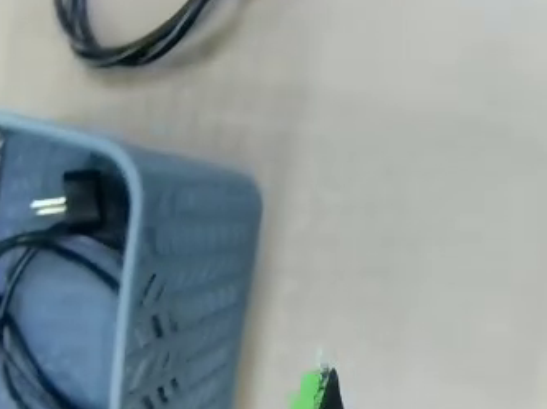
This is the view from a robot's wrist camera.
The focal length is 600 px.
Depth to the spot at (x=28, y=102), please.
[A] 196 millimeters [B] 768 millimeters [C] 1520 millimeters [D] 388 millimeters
D
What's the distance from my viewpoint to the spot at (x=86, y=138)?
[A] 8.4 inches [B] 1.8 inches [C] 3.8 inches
A
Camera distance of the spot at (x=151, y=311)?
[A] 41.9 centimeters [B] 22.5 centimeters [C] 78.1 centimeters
B
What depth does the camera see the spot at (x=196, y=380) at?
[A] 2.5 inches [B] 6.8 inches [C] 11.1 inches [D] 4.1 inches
C
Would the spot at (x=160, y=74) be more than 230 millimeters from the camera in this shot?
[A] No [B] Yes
B
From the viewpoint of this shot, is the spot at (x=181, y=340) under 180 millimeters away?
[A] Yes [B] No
B
